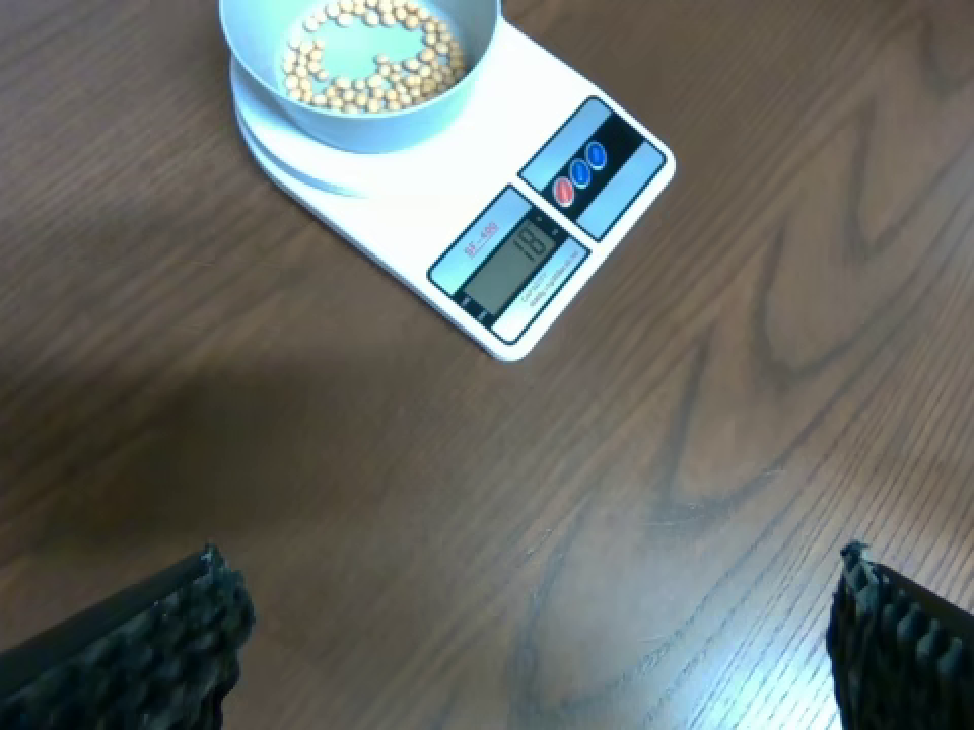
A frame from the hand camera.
Straight-line distance, gripper fingertips to the scale near (504, 126), in centimetres? Leave out the unit.
Answer: 29.8
